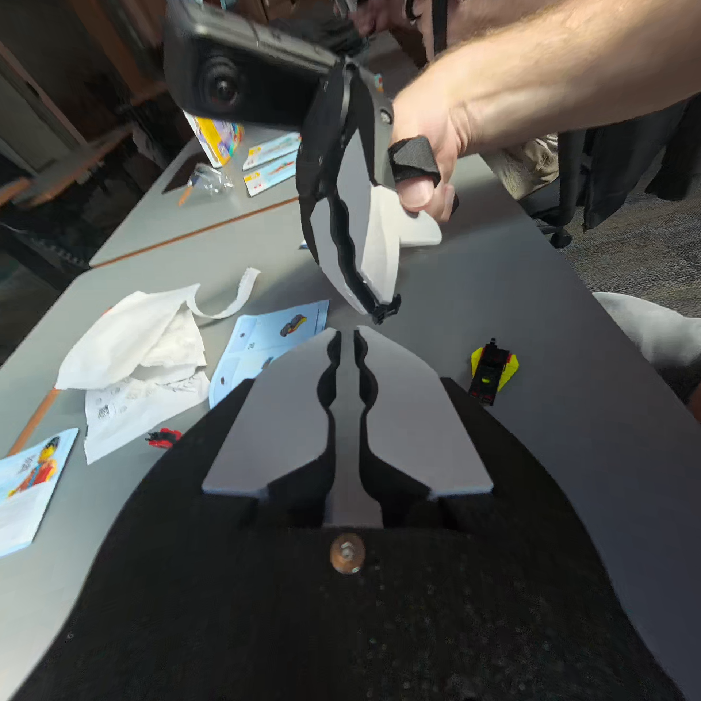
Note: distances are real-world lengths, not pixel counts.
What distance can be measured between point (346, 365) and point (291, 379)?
6.61 inches

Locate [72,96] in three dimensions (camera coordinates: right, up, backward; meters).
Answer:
(-3.722, 3.395, -3.937)

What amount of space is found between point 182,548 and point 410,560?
4.1 centimetres

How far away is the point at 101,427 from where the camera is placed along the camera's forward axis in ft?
0.97

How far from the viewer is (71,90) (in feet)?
12.82

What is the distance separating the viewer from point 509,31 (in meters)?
0.20

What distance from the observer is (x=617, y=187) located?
0.74 meters

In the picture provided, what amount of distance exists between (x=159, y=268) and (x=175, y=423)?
0.34 meters

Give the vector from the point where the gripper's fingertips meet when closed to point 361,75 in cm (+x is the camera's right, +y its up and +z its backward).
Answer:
(0.6, 13.6, -1.1)

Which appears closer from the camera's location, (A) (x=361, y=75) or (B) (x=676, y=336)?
(A) (x=361, y=75)

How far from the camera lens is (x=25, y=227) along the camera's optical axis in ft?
4.93

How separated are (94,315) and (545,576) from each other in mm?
608

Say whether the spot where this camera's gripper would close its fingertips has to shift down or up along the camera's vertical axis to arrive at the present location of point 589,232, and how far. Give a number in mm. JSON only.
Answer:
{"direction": "up", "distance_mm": 481}

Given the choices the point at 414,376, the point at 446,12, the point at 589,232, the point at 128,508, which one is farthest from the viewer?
the point at 589,232

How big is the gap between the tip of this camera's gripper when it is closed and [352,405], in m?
0.11

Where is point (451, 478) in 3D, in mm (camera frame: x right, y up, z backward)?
(22, -28, -65)

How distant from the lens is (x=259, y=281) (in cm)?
38.1

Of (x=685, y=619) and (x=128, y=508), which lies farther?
(x=685, y=619)

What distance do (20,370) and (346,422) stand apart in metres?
0.52

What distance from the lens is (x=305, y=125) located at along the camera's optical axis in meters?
0.20

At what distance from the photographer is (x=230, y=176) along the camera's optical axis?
668 mm

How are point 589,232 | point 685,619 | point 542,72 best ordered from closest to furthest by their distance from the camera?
point 685,619, point 542,72, point 589,232

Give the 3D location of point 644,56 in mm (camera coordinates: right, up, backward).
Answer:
(192, 192, -192)

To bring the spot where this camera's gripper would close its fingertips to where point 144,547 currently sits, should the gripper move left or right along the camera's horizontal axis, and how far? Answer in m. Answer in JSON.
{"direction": "left", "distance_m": 0.037}

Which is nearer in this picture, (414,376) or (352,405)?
(414,376)

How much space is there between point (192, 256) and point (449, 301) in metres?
0.42

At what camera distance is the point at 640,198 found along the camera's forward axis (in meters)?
1.26
